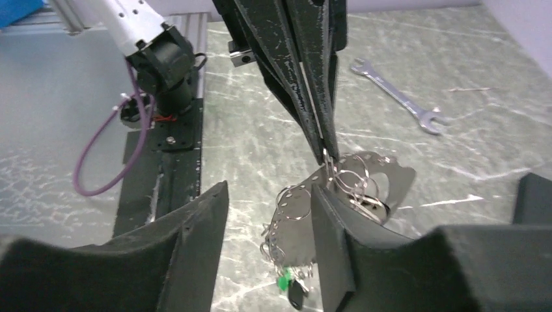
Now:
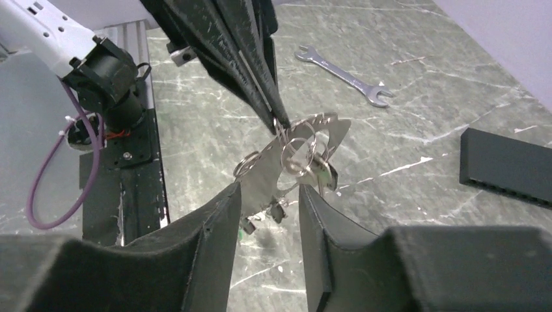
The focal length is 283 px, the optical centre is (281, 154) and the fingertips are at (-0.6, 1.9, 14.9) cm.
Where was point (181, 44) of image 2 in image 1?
[244, 46]
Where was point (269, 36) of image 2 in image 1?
[334, 54]
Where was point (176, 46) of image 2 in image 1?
[237, 46]
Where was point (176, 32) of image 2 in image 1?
[240, 34]
